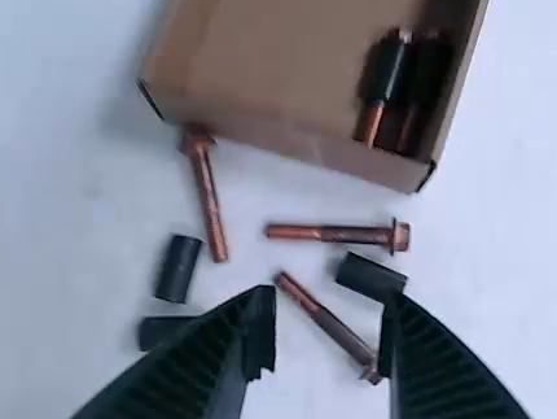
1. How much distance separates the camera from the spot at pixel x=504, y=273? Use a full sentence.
From where the picture was taken, the spot at pixel x=504, y=273 is about 29.4 cm away.
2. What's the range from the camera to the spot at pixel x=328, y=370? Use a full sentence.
The spot at pixel x=328, y=370 lies at roughly 28.9 cm from the camera.
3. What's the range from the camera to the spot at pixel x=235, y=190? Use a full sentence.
The spot at pixel x=235, y=190 has a depth from the camera of 31.6 cm.
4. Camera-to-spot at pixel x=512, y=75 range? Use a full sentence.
The spot at pixel x=512, y=75 has a depth from the camera of 32.0 cm.
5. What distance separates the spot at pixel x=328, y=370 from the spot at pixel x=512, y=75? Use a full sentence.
A straight line from the spot at pixel x=328, y=370 to the spot at pixel x=512, y=75 would be 19.0 cm long.
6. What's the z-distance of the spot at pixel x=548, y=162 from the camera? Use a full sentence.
In camera coordinates, the spot at pixel x=548, y=162 has a depth of 30.7 cm.
